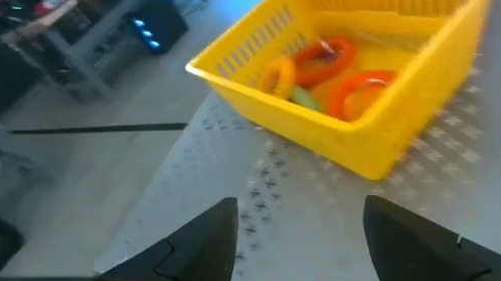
<question>How far does the grey perforated stand located at (283, 232) lie from the point of view of this shot? (in m) Roughly is fine.</question>
<answer>0.4 m.</answer>
<question>Range to the spot at pixel (79, 168)? (in m) Roughly is fine.</question>
<answer>2.6 m.</answer>
<question>Guess how far the spot at pixel (107, 211) is from the lens. (in m) Roughly is fine.</question>
<answer>2.0 m.</answer>
<question>How far off is the spot at pixel (477, 181) from whoever took this picture? (in m) Roughly is fine.</question>
<answer>0.3 m.</answer>
<question>does the spot at pixel (471, 82) sit closer to the lens than the spot at pixel (116, 96) does
Reply YES or NO.</question>
<answer>YES.</answer>
<question>the depth at the spot at pixel (77, 14)? (in m) Roughly is fine.</question>
<answer>3.3 m.</answer>
<question>How far off is the spot at pixel (67, 198) from whoever took this picture? (in m) Roughly is fine.</question>
<answer>2.4 m.</answer>
<question>distance from the grey perforated stand located at (283, 232) to the spot at pixel (116, 96)? (in m) Roughly is fine.</question>
<answer>3.3 m.</answer>
